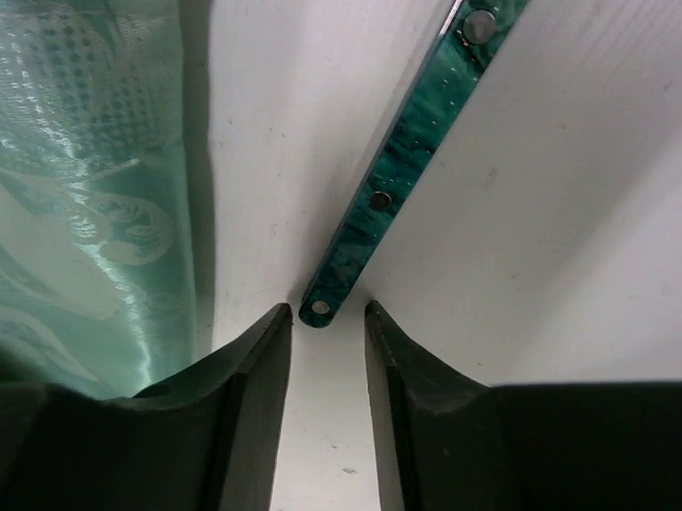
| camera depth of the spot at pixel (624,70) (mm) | 93 |
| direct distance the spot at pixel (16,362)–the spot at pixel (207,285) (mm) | 115 |
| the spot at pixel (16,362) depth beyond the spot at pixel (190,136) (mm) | 79 |
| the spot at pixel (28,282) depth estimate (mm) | 147 |
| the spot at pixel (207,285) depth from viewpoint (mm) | 151 |
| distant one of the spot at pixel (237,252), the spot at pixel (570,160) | spot at pixel (237,252) |
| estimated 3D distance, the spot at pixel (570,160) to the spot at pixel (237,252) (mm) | 103 |
